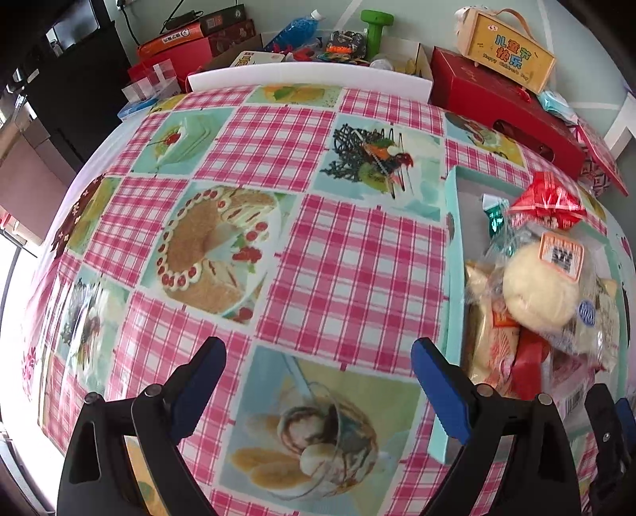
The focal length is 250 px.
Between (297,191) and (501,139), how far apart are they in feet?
0.916

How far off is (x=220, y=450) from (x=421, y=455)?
14.1cm

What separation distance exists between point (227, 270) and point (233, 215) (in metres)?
0.051

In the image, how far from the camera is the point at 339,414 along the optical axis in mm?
138

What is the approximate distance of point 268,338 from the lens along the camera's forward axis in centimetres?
15.9

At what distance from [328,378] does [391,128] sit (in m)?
0.251

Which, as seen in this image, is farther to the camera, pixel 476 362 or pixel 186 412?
pixel 476 362

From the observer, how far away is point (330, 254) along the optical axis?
181 millimetres

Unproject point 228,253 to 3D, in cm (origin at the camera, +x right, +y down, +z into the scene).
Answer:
(-7.0, -1.5, 18.3)

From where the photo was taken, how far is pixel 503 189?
0.583ft

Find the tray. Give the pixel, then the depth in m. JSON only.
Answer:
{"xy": [451, 246], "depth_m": 0.169}

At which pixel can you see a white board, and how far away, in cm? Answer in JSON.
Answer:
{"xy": [311, 78], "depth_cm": 27.2}

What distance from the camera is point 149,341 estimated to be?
0.158 meters

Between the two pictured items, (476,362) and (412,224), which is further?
(412,224)

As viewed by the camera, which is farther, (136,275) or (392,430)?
(136,275)

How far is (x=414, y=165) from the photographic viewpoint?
0.212 meters

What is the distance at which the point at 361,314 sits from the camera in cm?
16.3

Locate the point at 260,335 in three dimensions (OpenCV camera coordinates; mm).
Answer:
(-38, 42, 160)

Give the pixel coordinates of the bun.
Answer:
(541, 290)

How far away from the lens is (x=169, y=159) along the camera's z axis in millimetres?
232
